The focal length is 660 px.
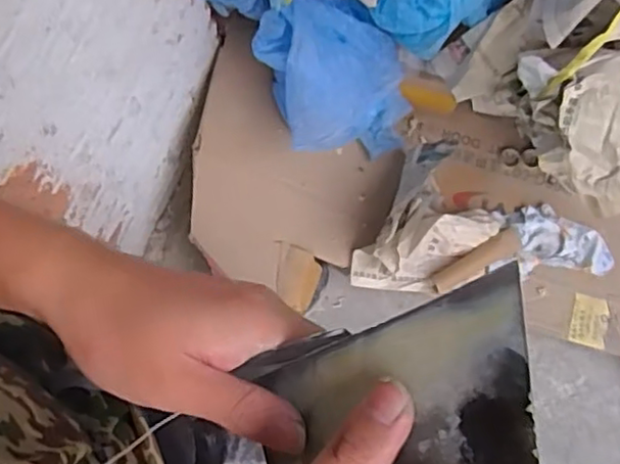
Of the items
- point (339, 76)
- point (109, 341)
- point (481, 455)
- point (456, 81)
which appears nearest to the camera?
point (481, 455)

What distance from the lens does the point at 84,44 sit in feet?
2.954

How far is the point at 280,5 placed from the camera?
106.6 cm

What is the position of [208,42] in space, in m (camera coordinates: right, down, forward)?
(-0.186, -0.347, 1.245)

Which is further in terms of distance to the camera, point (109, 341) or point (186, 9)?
point (186, 9)

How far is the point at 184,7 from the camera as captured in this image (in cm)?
111.9

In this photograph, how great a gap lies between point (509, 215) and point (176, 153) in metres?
0.679

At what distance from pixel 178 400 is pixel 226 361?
25 millimetres

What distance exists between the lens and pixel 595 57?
1065mm

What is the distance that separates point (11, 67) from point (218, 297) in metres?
0.631

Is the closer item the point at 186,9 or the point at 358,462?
the point at 358,462

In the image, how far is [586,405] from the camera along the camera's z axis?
1.331 m

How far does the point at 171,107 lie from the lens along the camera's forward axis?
1.221 meters

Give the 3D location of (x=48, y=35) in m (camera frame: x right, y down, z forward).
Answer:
(-0.316, -0.237, 0.823)

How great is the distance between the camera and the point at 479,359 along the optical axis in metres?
0.229

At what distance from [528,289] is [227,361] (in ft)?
3.743

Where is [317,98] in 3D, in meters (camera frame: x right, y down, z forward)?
(0.012, -0.220, 1.112)

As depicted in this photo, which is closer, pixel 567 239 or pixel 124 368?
pixel 124 368

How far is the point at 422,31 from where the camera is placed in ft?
3.636

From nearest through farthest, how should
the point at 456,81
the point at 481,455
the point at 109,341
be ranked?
the point at 481,455 → the point at 109,341 → the point at 456,81

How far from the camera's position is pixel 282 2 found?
1065 millimetres

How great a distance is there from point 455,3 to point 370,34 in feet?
0.498

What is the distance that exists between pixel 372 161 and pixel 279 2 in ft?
1.283
